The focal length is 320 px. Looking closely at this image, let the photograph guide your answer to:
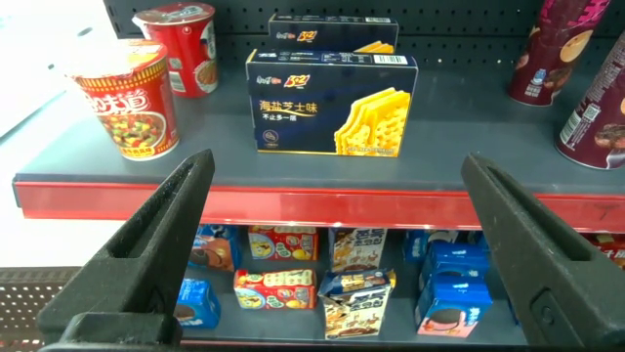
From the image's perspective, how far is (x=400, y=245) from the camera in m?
0.725

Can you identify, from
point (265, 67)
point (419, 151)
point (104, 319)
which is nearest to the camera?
point (104, 319)

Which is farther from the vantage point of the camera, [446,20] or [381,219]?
[446,20]

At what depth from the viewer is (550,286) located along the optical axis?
76 mm

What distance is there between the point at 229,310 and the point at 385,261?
1.115 ft

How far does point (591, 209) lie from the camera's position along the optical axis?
1.039ft

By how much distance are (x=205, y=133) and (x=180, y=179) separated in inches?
11.35

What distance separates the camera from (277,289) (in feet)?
1.955

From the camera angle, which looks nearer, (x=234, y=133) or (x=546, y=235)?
(x=546, y=235)

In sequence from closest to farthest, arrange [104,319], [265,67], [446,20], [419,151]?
[104,319] → [265,67] → [419,151] → [446,20]

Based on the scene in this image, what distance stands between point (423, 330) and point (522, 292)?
1.874 feet

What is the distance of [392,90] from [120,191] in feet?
0.932

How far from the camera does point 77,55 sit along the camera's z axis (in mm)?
295

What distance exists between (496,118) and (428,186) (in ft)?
0.609

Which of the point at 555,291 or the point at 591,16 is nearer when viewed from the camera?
the point at 555,291

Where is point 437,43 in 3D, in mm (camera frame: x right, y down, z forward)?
(199, -216, 503)

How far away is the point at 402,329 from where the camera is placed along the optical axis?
1.955ft

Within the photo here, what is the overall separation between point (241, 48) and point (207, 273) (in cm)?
45.1

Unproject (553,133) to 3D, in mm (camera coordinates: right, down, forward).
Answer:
(299, -57, 392)

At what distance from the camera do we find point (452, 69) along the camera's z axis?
1.730 ft

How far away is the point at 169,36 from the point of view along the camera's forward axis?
1.249 feet

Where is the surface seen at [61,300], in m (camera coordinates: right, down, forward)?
(-0.052, 0.025, 0.065)

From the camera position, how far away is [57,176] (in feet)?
1.054
